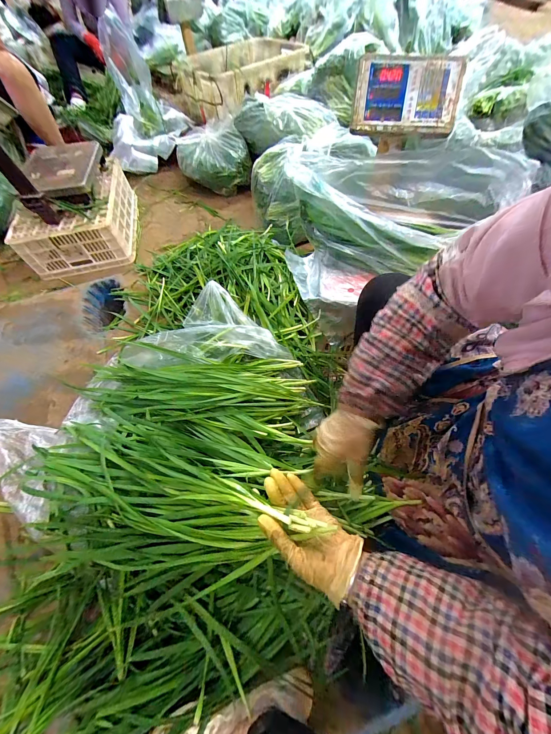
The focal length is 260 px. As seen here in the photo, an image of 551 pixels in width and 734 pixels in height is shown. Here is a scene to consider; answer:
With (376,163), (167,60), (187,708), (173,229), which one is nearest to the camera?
(187,708)

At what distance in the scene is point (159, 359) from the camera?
619 millimetres

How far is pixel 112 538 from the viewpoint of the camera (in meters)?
0.41

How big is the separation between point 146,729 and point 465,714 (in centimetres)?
44.4

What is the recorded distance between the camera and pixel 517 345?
0.795 ft

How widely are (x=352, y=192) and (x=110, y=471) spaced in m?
0.76

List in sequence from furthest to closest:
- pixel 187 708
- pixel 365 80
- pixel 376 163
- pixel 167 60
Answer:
pixel 167 60
pixel 365 80
pixel 376 163
pixel 187 708

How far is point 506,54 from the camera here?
113.5 centimetres

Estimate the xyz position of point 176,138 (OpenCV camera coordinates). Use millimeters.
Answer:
(-539, -1248, 1442)

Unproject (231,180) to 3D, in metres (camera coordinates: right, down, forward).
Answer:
(-0.220, -0.932, 1.315)

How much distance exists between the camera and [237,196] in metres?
1.40

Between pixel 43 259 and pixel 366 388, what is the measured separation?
1354 mm

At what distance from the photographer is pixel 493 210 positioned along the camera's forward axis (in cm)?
59.1

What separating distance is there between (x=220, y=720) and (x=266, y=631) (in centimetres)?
10.3

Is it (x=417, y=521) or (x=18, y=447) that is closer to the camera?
(x=417, y=521)

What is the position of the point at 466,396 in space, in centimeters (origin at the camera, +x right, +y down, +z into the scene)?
(28.0, 4.3, 38.6)

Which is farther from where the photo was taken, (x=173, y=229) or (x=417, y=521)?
(x=173, y=229)

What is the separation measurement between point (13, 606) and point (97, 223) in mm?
1156

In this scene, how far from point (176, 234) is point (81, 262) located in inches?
17.20

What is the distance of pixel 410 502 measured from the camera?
39.5 cm

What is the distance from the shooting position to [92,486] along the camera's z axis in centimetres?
43.8

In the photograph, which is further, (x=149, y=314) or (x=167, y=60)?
(x=167, y=60)

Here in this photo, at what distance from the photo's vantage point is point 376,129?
646mm
